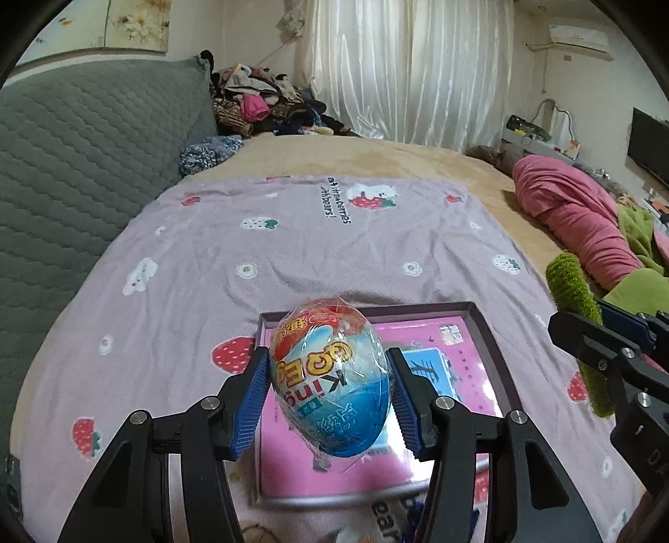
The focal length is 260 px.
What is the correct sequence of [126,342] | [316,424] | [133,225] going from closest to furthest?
[316,424]
[126,342]
[133,225]

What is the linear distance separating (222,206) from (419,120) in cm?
242.0

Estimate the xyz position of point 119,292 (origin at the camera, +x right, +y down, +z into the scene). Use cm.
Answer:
(-39.4, 1.6, 36.6)

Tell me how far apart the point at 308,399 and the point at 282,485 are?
199 millimetres

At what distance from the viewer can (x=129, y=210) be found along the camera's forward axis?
0.577m

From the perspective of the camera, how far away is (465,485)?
1.65 inches

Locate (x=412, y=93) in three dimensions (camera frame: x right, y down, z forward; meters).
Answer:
(0.821, -1.897, 1.974)

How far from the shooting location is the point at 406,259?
482 millimetres

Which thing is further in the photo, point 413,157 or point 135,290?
point 413,157

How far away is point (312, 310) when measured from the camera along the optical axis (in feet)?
0.380

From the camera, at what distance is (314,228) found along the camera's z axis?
54.2 cm

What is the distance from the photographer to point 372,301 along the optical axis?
1.302 feet

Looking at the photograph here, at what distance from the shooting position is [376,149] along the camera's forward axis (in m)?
1.168

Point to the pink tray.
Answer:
(481, 311)

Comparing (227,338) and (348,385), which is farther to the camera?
(227,338)

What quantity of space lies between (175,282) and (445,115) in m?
2.833

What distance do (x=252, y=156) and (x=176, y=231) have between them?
0.692 metres

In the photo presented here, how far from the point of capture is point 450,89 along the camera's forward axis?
1893 millimetres
